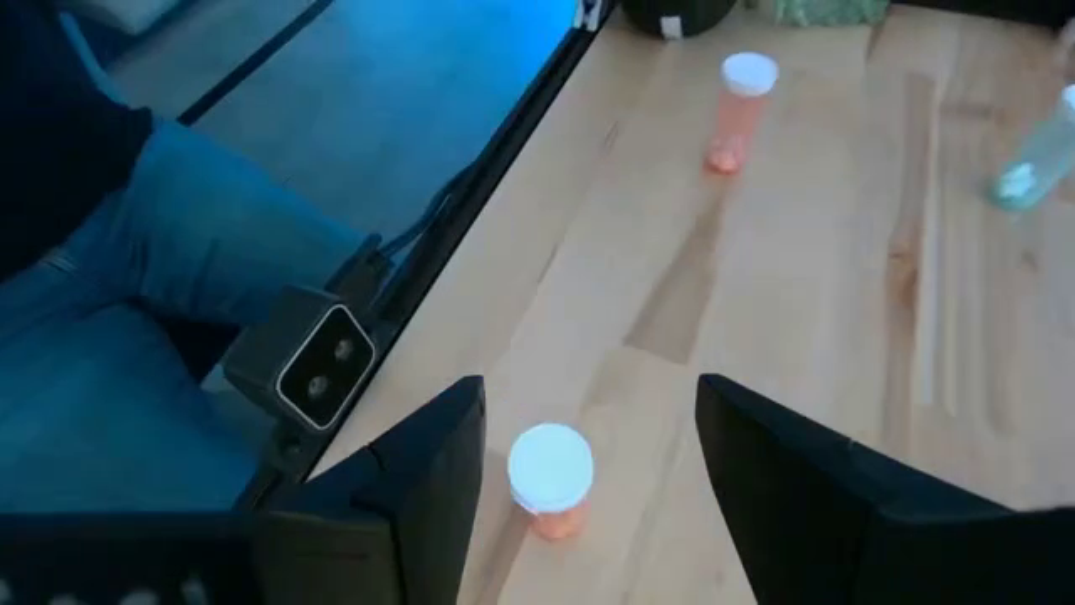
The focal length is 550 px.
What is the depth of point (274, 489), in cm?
22.0
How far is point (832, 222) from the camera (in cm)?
29.1
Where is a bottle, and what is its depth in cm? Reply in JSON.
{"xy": [748, 69], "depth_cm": 27.2}
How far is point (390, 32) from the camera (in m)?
1.615
